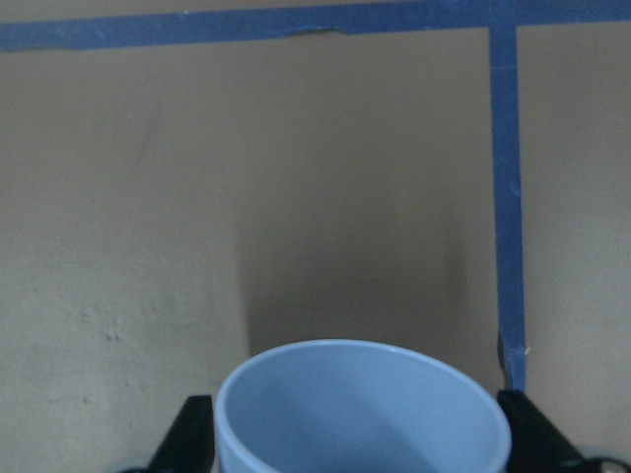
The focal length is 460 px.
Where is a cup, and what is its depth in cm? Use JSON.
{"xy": [318, 406], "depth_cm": 15.1}
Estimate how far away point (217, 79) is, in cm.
15.5
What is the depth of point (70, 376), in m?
0.163
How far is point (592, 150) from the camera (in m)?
0.166
